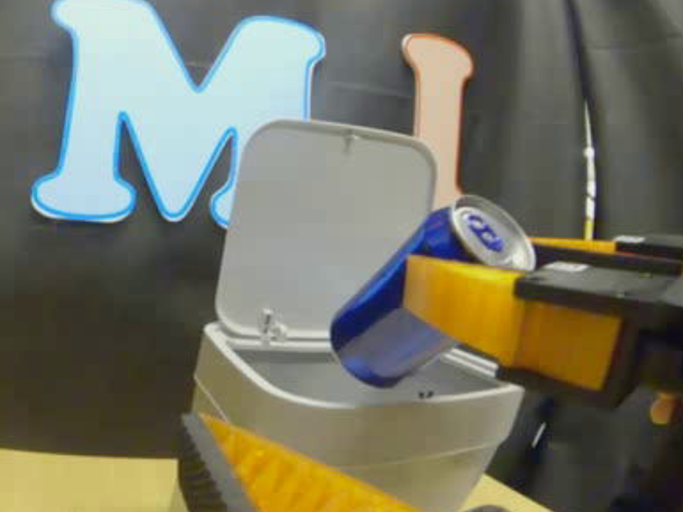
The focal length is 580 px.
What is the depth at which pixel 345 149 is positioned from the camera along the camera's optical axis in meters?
0.510

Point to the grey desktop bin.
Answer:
(353, 413)

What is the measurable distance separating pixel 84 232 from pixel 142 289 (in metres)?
0.117

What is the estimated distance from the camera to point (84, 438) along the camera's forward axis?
70.3 centimetres

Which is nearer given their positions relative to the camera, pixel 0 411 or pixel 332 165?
pixel 332 165

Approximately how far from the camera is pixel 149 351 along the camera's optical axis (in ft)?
2.392

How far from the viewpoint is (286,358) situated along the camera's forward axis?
51.2 centimetres

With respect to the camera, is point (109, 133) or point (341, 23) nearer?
point (109, 133)

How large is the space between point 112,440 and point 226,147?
0.486 m

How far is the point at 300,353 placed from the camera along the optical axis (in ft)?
1.698

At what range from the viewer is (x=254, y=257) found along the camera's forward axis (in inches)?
19.70

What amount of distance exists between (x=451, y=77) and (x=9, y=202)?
71.1 centimetres

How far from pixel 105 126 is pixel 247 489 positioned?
2.106 feet

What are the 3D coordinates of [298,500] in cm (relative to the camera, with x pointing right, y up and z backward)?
(-0.3, -5.8, -11.2)

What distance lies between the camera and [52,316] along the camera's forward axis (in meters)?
0.648

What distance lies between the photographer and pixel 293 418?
1.084 ft

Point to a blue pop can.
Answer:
[382,328]

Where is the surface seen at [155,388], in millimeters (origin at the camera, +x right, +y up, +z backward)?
(-242, -212, -743)

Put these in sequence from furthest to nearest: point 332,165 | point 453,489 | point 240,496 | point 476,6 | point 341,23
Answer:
point 476,6, point 341,23, point 332,165, point 453,489, point 240,496
